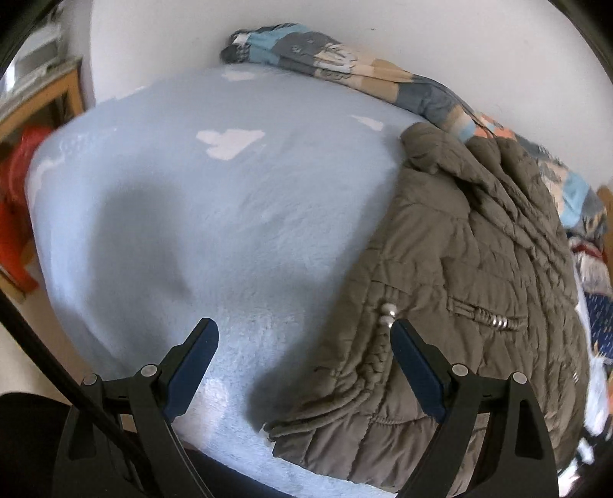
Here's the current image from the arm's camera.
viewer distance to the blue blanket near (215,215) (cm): 19.8
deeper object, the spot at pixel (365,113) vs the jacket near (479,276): spot at pixel (365,113)
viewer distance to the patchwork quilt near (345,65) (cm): 53.6
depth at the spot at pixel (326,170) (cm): 27.0
